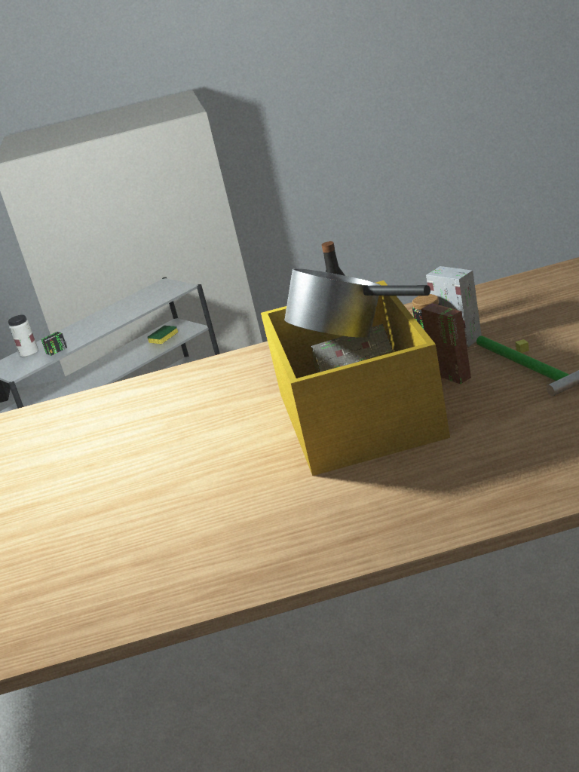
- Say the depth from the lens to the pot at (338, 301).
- ~2.11 meters
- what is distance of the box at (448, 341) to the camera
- ~2.23 meters
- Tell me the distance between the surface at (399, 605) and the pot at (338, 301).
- ~1.31 meters
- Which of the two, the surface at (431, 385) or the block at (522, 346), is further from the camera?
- The block at (522, 346)
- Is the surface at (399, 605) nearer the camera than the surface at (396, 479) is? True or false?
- False
